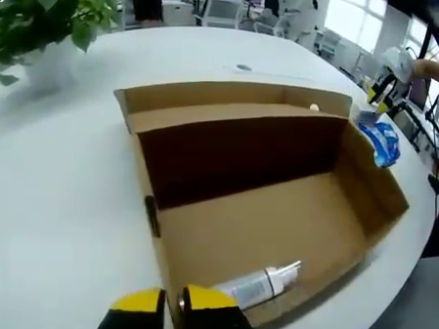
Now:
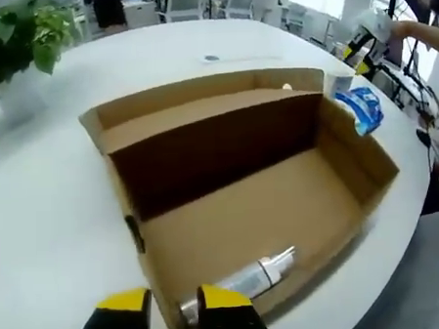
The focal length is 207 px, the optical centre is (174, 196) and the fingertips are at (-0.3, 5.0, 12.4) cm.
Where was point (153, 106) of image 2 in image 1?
[183, 100]
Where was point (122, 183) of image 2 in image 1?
[146, 165]
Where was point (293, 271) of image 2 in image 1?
[296, 287]
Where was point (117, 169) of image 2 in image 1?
[143, 150]
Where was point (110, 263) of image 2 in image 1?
[123, 247]
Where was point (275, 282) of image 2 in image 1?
[277, 293]
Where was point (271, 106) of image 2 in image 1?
[297, 122]
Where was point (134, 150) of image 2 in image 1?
[162, 135]
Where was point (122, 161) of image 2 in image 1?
[148, 145]
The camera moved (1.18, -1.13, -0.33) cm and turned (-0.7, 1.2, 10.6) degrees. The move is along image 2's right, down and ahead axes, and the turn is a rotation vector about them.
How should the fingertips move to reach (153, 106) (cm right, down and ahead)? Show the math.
In image 1: (183, 100)
Lens distortion: small
Corrected for the turn = (183, 100) rotated by (0.7, -1.2, -10.6) degrees = (161, 97)
Disparity in y = 97 - 106 = -9 px, too small to triangulate
Depth ~ 29.8 cm
Right of the camera ~ -3.4 cm
Down from the camera ~ -13.9 cm
Offset = (right, down, depth) - fingertips = (-3.4, -13.9, 29.8) - (-0.3, 5.0, 12.4) = (-3.1, -18.9, 17.4) cm
If I closed now, would that point be between the fingertips? no
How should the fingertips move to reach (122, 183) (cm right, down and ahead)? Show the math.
In image 1: (146, 165)
Lens distortion: small
Corrected for the turn = (146, 165) rotated by (0.7, -1.2, -10.6) degrees = (136, 168)
Disparity in y = 168 - 183 = -15 px
Pixels from centre = 168 - 196 = -28 px
Depth = (focal length * move down - pixels from centre * move ahead) / disparity = (207 * (-1.13) - (-28) * (-0.33)) / (-15) = (-233.91 - 9.24) / (-15) = -243.15 / (-15) = 16.2 cm
Right of the camera ~ -4.2 cm
Down from the camera ~ -1.1 cm
Offset = (right, down, depth) - fingertips = (-4.2, -1.1, 16.2) - (-0.3, 5.0, 12.4) = (-3.9, -6.1, 3.8) cm
If I closed now, would that point be between the fingertips? no
